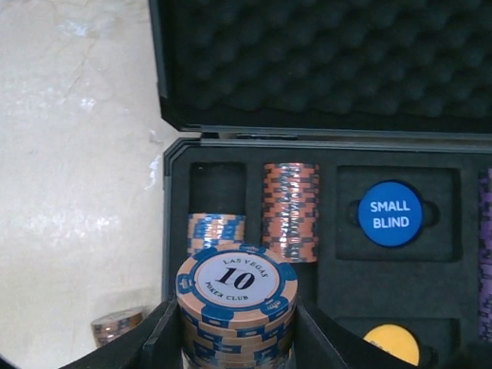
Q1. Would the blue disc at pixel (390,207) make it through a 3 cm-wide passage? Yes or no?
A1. No.

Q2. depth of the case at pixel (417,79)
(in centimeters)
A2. 28.0 cm or so.

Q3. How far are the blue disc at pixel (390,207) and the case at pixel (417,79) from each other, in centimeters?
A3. I get 9.3 cm.

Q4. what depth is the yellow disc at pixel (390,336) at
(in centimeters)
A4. Somewhere near 30.5 cm.

